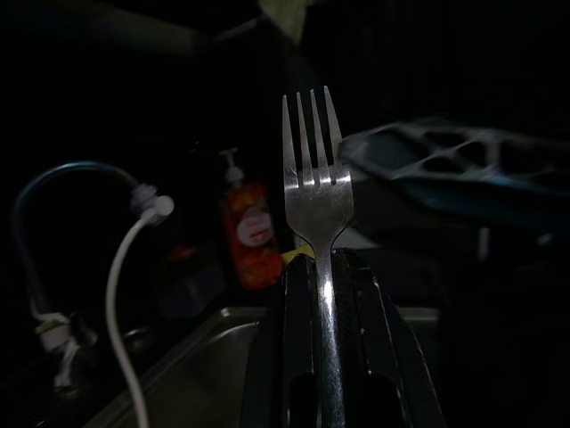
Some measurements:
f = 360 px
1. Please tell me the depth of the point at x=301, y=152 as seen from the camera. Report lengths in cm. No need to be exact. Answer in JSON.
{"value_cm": 13}
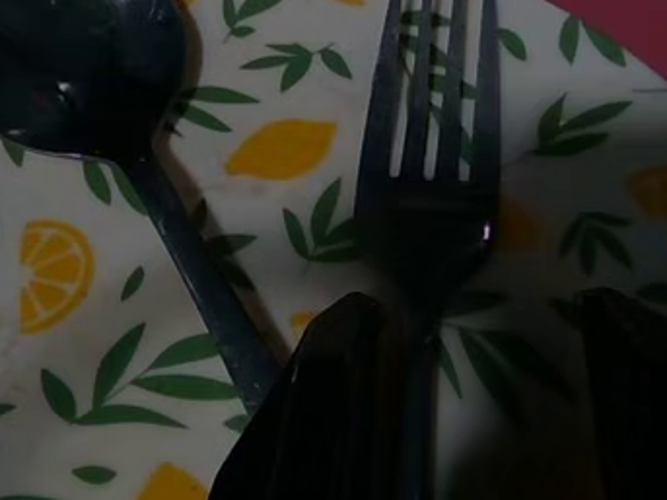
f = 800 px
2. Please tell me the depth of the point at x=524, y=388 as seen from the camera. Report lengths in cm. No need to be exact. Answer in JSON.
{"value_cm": 11}
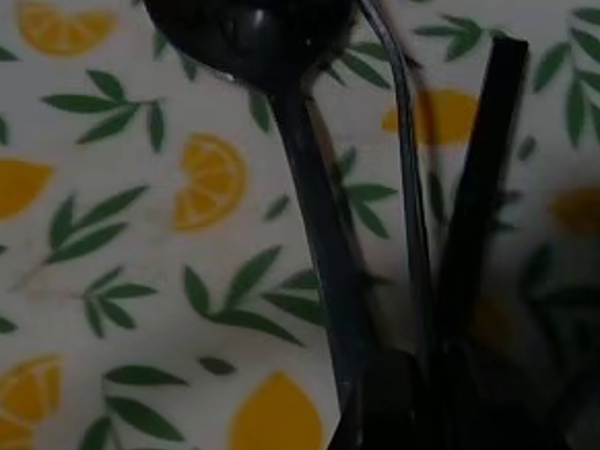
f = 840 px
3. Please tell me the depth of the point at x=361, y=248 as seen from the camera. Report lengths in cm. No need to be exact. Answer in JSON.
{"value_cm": 14}
